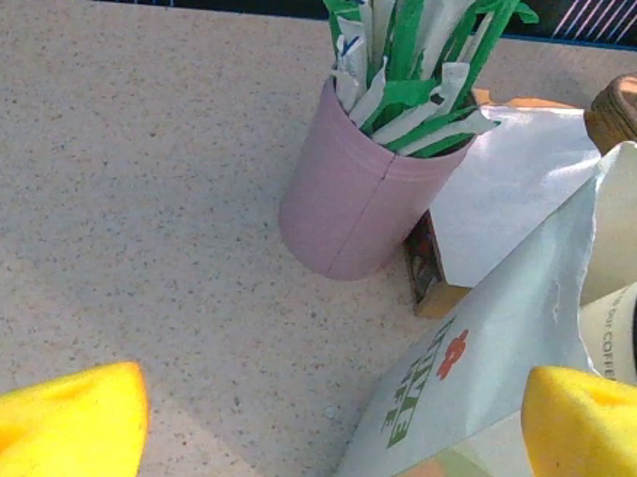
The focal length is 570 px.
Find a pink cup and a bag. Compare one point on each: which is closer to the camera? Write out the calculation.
Pink cup: pixel (357, 197), depth ≈ 36.6 cm
Bag: pixel (434, 464), depth ≈ 21.5 cm
Comparison: 21.5 < 36.6
Closer: bag
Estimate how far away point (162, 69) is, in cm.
53.3
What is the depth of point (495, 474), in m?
0.20
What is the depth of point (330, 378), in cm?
40.1
